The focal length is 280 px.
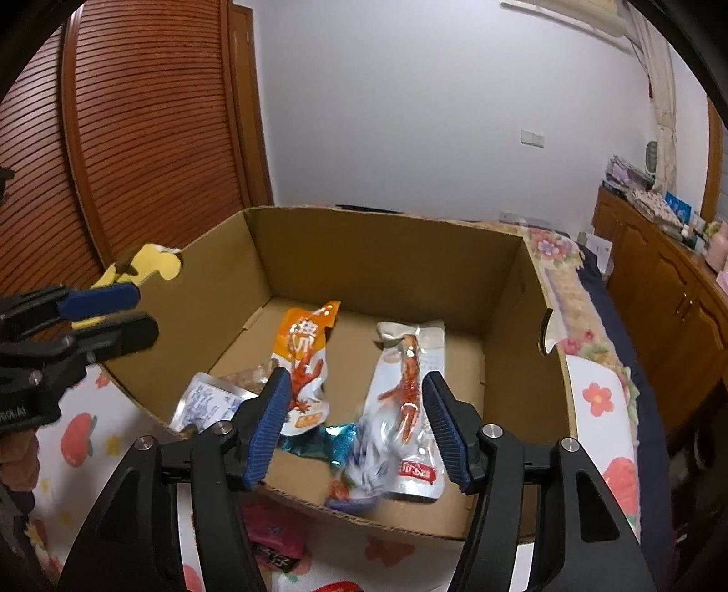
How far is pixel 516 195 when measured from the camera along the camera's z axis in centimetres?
160.9

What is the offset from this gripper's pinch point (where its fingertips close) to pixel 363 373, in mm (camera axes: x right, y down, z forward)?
(5, 31, 130)

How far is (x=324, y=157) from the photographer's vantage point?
1.863 meters

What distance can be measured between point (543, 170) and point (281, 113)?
6.271 feet

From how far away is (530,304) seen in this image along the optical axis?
0.170 metres

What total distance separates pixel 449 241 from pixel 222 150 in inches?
41.67

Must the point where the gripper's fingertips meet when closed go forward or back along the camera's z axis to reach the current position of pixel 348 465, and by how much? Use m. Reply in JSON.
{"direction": "forward", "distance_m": 0.043}

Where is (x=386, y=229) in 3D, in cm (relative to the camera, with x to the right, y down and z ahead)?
(2.7, -6.8, 25.7)

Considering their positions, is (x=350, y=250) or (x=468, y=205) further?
(x=468, y=205)

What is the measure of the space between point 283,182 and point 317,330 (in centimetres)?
213.9

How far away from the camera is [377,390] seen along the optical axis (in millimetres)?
229

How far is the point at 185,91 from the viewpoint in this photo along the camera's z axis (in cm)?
62.1

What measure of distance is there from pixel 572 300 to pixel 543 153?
4.181 ft

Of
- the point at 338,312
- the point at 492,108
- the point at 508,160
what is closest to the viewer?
the point at 338,312

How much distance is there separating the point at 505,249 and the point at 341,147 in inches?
74.81

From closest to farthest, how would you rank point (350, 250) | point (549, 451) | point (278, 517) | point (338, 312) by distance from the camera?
point (549, 451) → point (278, 517) → point (350, 250) → point (338, 312)

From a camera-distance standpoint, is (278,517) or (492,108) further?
(492,108)

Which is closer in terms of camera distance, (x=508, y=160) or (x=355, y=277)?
(x=355, y=277)

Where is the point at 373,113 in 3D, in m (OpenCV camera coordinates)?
(0.110, -1.253, 1.563)

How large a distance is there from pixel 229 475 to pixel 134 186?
0.900 metres

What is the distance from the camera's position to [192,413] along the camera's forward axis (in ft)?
0.594

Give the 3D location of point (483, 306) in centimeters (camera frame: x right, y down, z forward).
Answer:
(12.9, 0.4, 26.5)

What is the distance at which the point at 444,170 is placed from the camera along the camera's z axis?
1.682m

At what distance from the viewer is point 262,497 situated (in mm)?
148

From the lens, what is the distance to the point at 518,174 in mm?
1513

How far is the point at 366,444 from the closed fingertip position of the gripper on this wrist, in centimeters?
8.2

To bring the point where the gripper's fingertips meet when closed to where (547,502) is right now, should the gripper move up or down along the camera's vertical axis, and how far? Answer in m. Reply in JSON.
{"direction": "down", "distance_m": 0.020}
